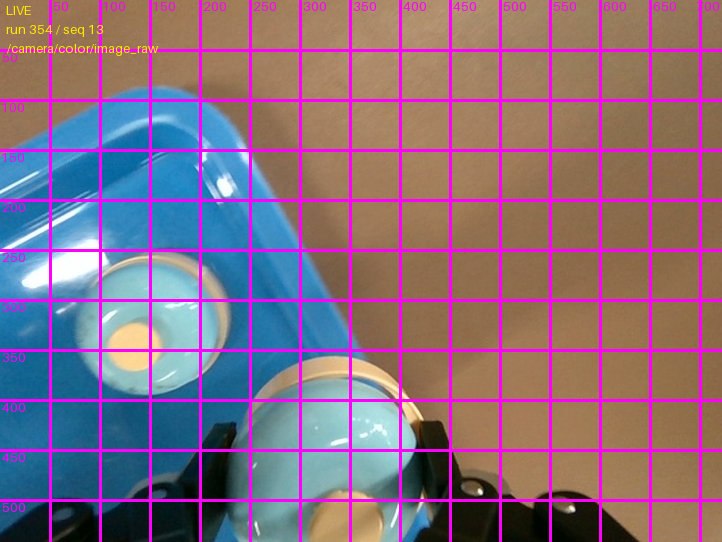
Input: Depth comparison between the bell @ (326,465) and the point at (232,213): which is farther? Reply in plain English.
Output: Comparing how far the bell @ (326,465) and the point at (232,213) are from the camera, the farther is the point at (232,213).
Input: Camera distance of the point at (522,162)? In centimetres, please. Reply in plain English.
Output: The camera sees the point at (522,162) at a depth of 24 cm.
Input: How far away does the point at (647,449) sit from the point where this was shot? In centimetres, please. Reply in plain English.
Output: Relative to the camera, the point at (647,449) sits at a depth of 28 cm.
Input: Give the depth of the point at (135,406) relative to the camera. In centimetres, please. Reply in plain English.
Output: Along the camera's viewing axis, the point at (135,406) is 24 cm out.
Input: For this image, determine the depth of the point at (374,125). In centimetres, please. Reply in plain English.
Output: The distance from the camera to the point at (374,125) is 23 cm.
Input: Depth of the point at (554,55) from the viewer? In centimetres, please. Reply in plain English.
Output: By my estimate, the point at (554,55) is 23 cm from the camera.
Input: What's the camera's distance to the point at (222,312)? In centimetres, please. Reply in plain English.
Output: The camera is separated from the point at (222,312) by 22 cm.
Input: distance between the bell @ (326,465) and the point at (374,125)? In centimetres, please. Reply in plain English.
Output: The bell @ (326,465) and the point at (374,125) sit about 16 cm from each other.
